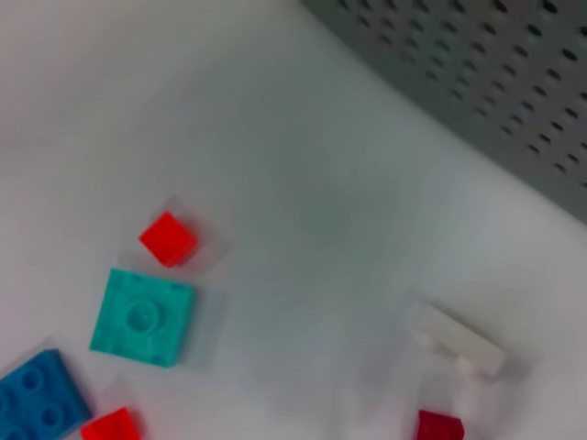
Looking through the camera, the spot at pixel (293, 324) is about 21.6 cm away.
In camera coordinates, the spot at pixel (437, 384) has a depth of 20.8 cm.
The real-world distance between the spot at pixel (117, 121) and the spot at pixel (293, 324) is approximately 11.3 cm.
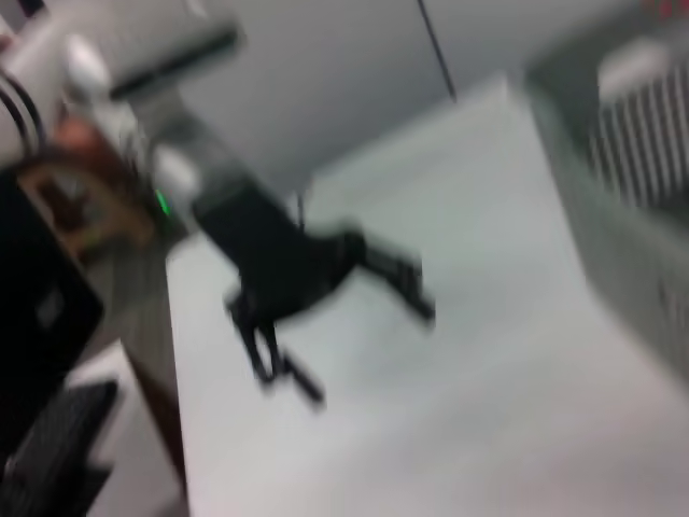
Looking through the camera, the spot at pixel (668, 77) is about 45.5 cm away.
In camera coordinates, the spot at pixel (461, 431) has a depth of 42.7 cm.
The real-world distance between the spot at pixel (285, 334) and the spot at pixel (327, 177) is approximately 21.8 cm.
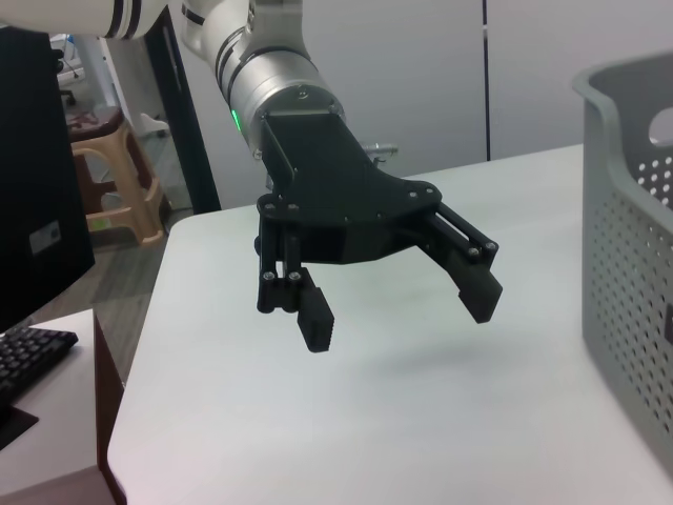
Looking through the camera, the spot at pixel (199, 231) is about 73.2 cm away.
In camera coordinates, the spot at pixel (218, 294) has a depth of 60.5 cm.
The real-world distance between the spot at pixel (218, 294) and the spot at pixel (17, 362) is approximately 46.3 cm.
